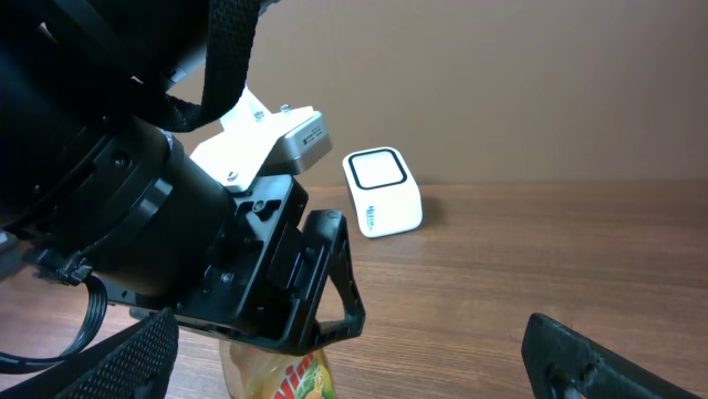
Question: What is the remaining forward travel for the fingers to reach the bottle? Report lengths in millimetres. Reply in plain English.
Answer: 60 mm from the fingertips.

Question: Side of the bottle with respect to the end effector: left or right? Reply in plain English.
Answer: My answer: left.

